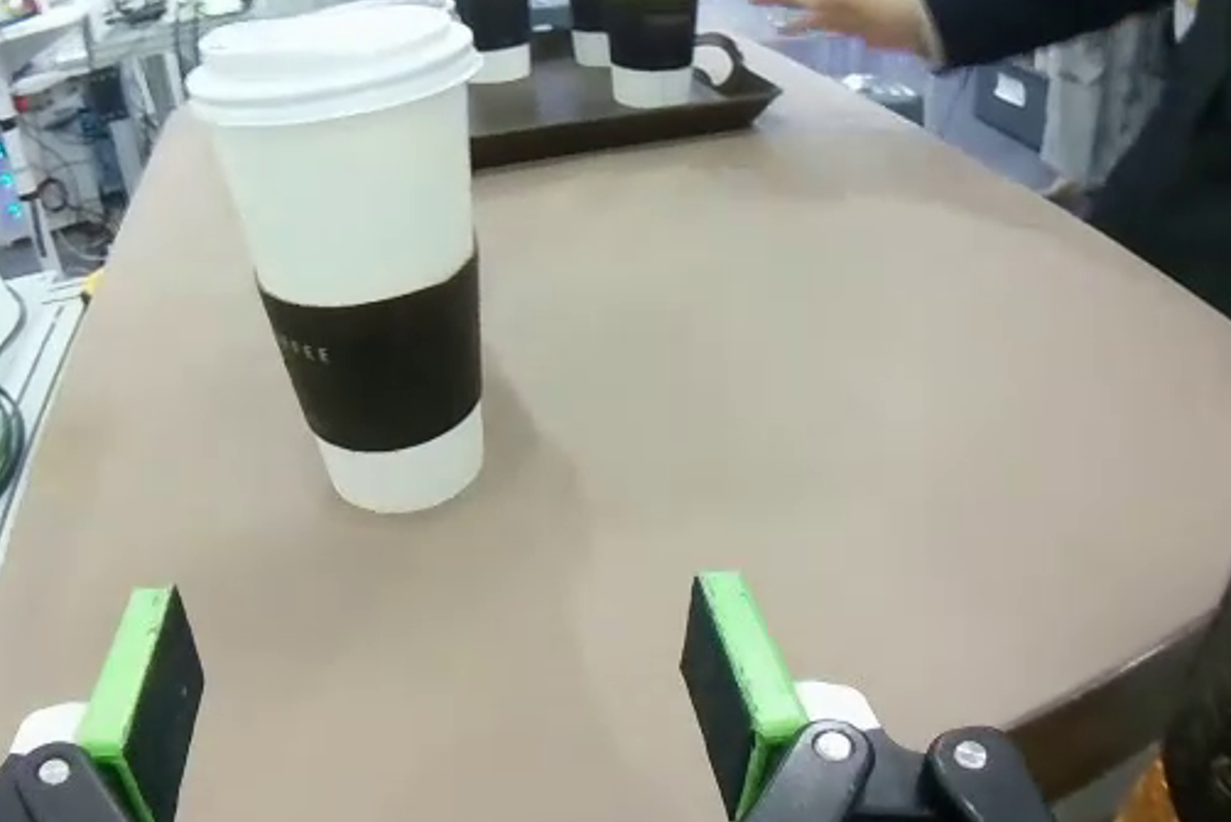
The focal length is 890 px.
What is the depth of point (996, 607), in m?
0.249
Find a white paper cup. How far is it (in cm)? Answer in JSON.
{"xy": [356, 285], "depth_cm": 26.0}
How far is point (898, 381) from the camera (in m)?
0.358
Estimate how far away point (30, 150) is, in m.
2.505
